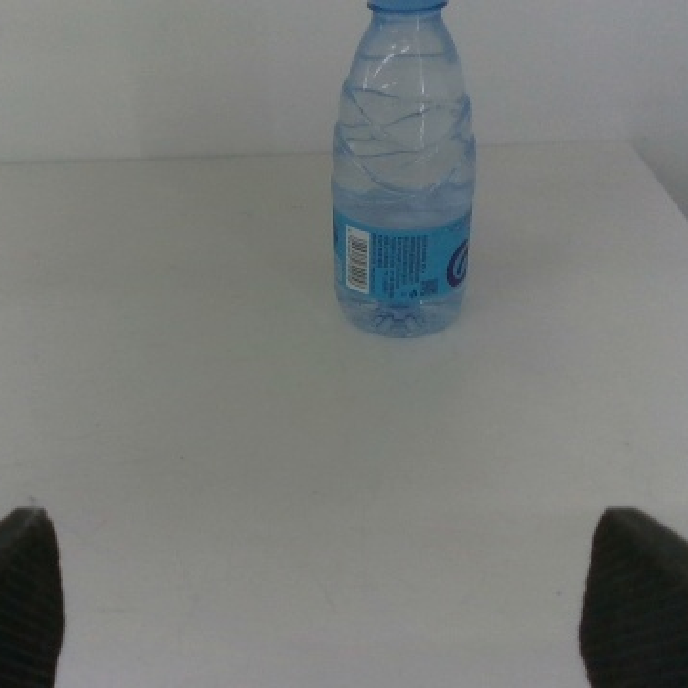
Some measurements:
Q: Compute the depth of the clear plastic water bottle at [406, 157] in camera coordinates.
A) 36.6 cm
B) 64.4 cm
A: A
